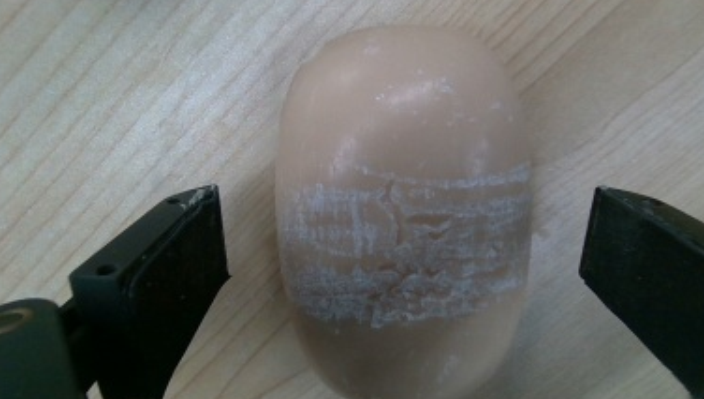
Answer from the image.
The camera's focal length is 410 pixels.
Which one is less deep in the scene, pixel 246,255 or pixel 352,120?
Pixel 352,120.
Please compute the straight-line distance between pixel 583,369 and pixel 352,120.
About 10.7 centimeters.
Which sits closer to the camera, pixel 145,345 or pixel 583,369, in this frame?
Pixel 145,345.
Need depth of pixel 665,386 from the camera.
About 12.1 centimeters.
